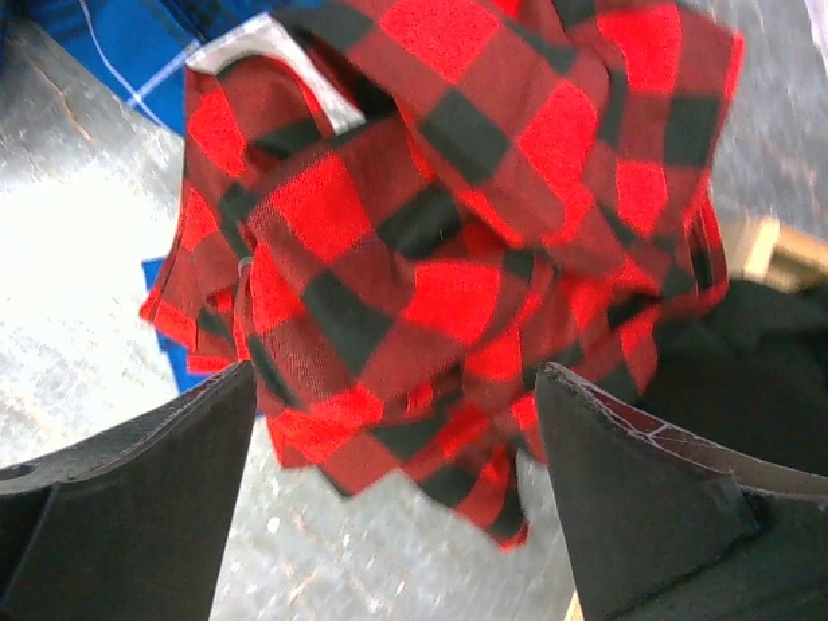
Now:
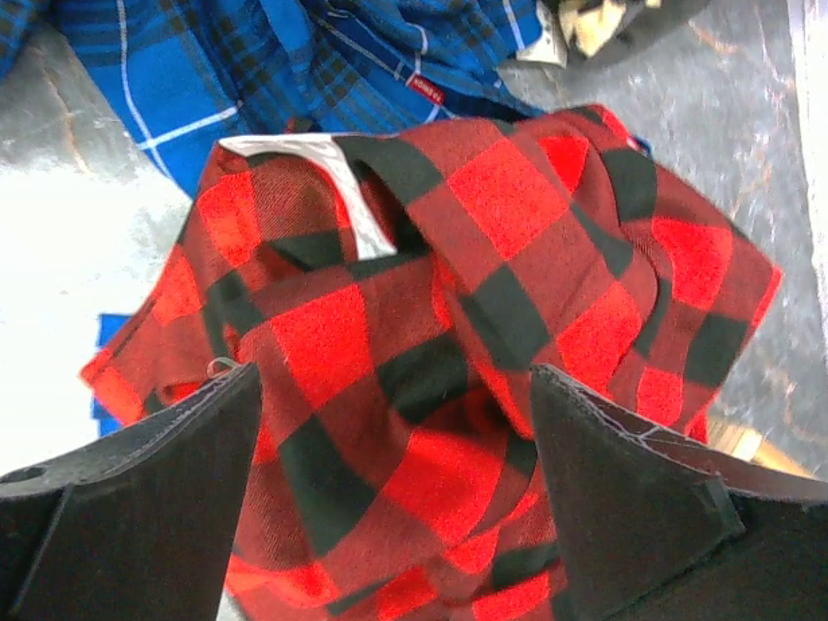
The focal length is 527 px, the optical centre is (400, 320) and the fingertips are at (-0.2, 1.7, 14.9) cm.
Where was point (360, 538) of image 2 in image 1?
[388, 355]
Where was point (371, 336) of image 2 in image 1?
[362, 197]
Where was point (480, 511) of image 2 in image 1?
[488, 313]
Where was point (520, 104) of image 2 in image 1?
out of view
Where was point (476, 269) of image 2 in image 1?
[425, 96]
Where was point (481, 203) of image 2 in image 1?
[416, 37]
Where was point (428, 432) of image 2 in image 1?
[431, 265]
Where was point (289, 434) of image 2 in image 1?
[308, 284]
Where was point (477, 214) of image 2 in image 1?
[414, 47]
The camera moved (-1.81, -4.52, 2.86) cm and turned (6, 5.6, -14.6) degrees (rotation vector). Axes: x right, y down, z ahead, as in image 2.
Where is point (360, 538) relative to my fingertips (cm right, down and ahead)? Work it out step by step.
In image 1: (388, 355)
Lens distortion: small
With the camera's turn undone = (388, 355) rotated by (-6, -5.6, 14.6) degrees = (320, 400)
Shift in y = 400 - 538 = -138 px
Pixels from centre = 400 - 320 = 80 px
Depth = (focal length * move down - pixels from centre * move ahead) / shift = (527 * (-4.52) - 80 * 2.86) / (-138) = (-2382.04 - 228.8) / (-138) = -2610.84 / (-138) = 18.9 cm
Right of the camera = (x - centre x) * depth / focal length = (360 - 400) * 18.9 / 527 = -1.4 cm
Down from the camera = (y - centre y) * depth / focal length = (538 - 320) * 18.9 / 527 = 7.8 cm
Offset = (right, down, depth) - fingertips = (-1.4, 7.8, 18.9) - (-0.2, 1.7, 14.9) = (-1.2, 6.1, 4.0) cm
Between the fingers? no
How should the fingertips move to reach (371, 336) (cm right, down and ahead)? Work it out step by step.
In image 1: (362, 197)
Lens distortion: small
With the camera's turn undone = (362, 197) rotated by (-6, -5.6, 14.6) degrees = (337, 241)
Shift in y = 241 - 336 = -95 px
Pixels from centre = 241 - 320 = -79 px
Depth = (focal length * move down - pixels from centre * move ahead) / shift = (527 * (-4.52) - (-79) * 2.86) / (-95) = (-2382.04 - (-225.94)) / (-95) = -2156.1 / (-95) = 22.7 cm
Right of the camera = (x - centre x) * depth / focal length = (371 - 400) * 22.7 / 527 = -1.2 cm
Down from the camera = (y - centre y) * depth / focal length = (336 - 320) * 22.7 / 527 = 0.7 cm
Offset = (right, down, depth) - fingertips = (-1.2, 0.7, 22.7) - (-0.2, 1.7, 14.9) = (-1.0, -1.0, 7.8) cm
Between the fingers? no
